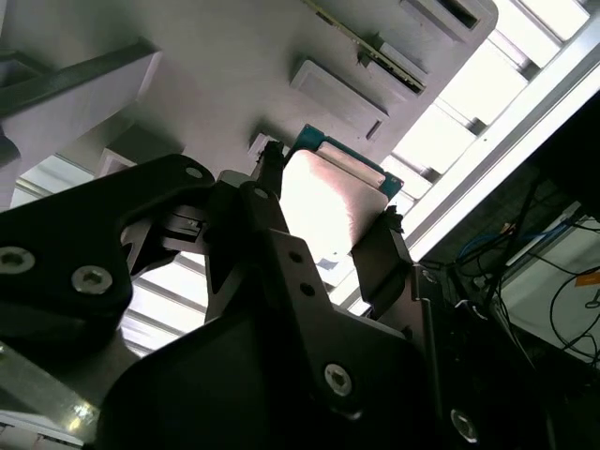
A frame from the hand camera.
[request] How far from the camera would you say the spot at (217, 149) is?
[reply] 9.1 in
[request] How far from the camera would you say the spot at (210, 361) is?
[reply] 2.5 in
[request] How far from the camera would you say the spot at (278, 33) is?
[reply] 7.7 in
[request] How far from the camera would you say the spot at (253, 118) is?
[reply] 8.7 in
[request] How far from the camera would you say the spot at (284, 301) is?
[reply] 2.9 in
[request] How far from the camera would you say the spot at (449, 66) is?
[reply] 7.9 in
